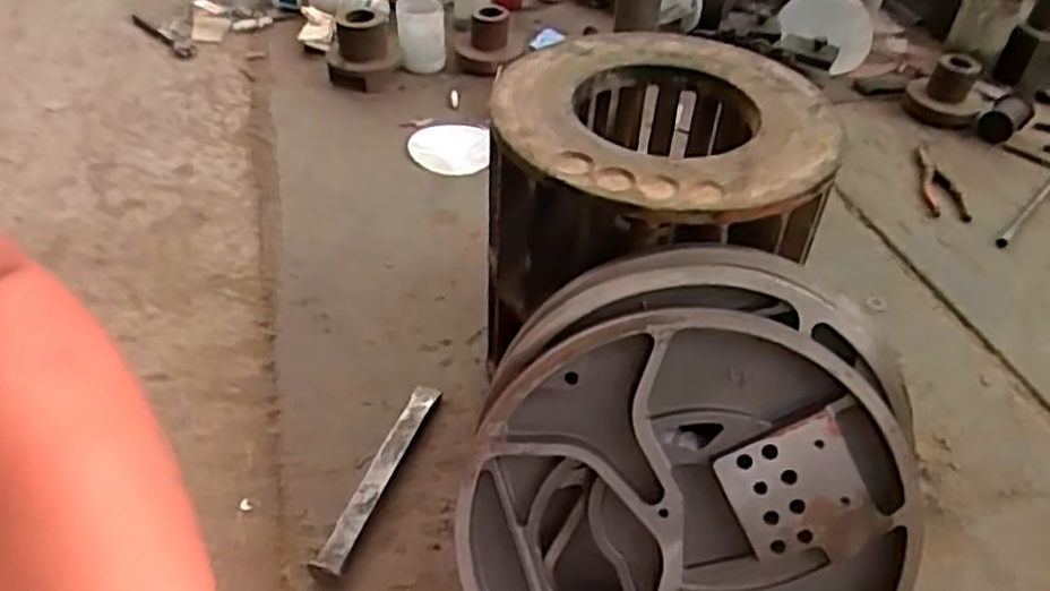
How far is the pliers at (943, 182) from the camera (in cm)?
115.9
